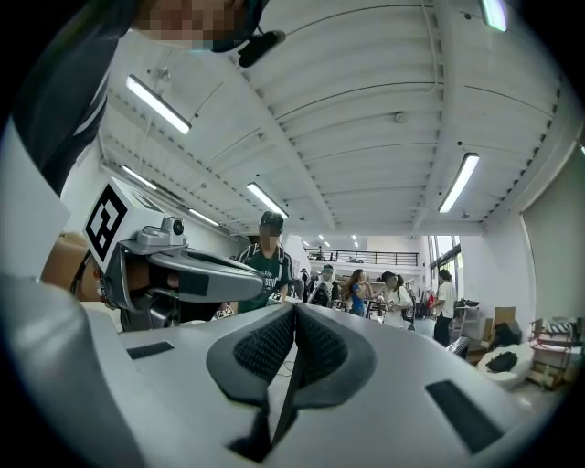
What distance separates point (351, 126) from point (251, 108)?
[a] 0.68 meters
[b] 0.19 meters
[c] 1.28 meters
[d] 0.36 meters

c

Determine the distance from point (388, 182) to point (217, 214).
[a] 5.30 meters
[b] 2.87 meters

a

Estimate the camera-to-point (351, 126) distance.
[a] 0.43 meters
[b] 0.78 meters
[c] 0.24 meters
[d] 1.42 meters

d

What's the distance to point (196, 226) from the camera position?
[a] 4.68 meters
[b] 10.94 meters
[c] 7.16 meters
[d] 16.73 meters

a

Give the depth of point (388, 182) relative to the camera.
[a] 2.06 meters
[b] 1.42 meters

a

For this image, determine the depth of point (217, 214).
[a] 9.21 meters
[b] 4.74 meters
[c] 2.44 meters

b

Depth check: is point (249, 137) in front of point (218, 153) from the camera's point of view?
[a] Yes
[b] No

a

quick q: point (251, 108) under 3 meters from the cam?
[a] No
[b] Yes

b

